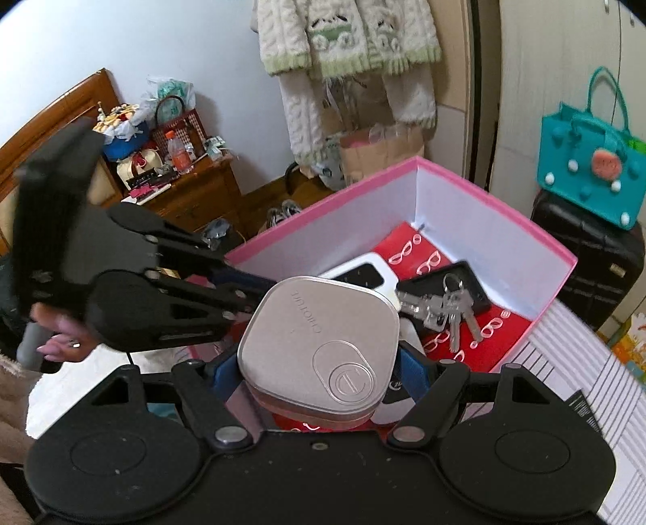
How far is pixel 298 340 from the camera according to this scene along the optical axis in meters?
0.128

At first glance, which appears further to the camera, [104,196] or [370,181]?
[104,196]

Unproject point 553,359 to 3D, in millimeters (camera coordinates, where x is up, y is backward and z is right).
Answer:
(-82, -235, 244)

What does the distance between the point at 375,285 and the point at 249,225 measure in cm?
103.5

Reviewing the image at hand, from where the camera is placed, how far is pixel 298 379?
0.115 m

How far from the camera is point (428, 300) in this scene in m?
0.272

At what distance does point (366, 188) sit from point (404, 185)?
0.056 metres

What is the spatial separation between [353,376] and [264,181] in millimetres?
1578

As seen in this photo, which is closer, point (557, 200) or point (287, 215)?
point (557, 200)

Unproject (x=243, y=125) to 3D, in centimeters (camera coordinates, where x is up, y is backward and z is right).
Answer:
(74.6, -128.6, -36.4)

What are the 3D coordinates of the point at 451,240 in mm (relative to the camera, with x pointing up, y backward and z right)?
(45, -318, 152)

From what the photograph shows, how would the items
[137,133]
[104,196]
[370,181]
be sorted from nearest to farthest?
1. [370,181]
2. [137,133]
3. [104,196]

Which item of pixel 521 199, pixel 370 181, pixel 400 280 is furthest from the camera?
pixel 521 199

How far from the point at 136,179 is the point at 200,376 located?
1158 mm

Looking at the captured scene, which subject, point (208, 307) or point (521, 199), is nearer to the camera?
point (208, 307)

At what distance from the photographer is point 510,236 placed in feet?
0.781

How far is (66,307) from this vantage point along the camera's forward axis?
0.376 feet

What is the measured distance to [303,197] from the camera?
1588 millimetres

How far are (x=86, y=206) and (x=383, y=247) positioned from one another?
0.305m

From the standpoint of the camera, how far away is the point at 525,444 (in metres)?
0.044

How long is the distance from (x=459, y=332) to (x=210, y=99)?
4.492 ft

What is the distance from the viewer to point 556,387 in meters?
0.217

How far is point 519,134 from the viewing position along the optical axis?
67.3 centimetres
